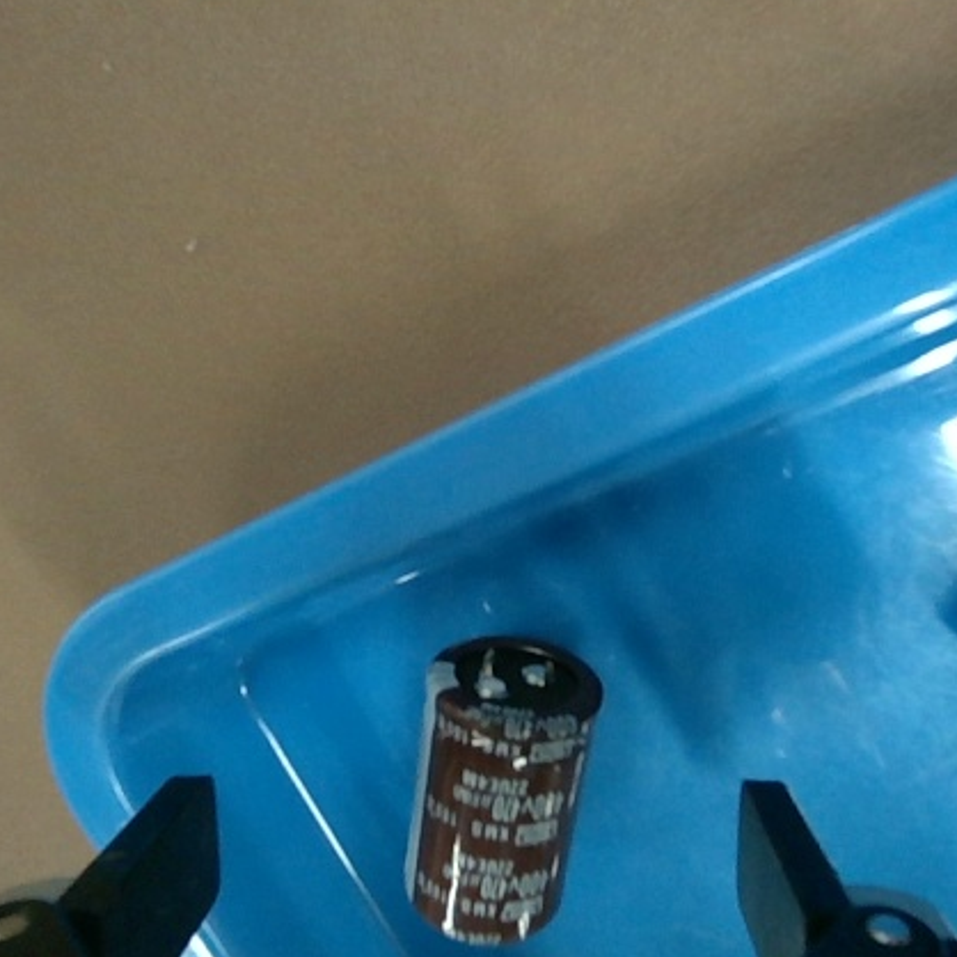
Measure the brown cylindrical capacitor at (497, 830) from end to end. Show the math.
Physical size ≈ 5.2 cm
Endpoints: (484, 945), (520, 640)
Apparent size = sqrt((520 - 484)^2 + (945 - 640)^2) = 307 px
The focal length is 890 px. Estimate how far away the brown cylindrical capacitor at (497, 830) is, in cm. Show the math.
Distance = focal length * physical size / apparent size = 890 * 5.2 / 307 = 15.1 cm
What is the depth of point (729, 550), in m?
0.151
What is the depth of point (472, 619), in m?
0.165
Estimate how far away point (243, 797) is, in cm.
17.9
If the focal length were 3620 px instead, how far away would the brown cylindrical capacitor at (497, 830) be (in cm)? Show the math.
Distance = focal length * physical size / apparent size = 3620 * 5.2 / 307 = 61.3 cm
